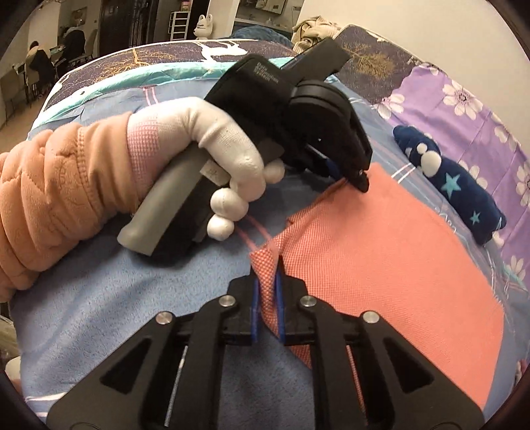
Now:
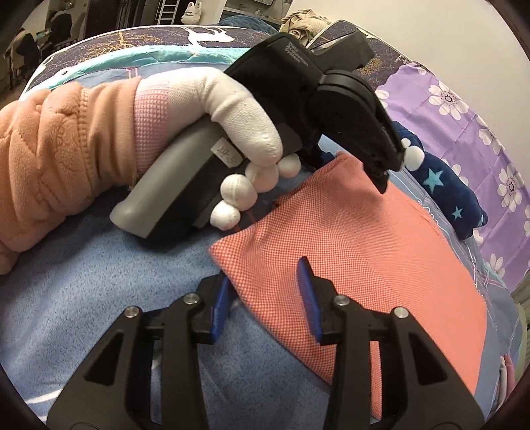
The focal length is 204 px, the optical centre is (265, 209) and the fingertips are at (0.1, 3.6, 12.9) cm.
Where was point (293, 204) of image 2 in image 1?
[306, 221]
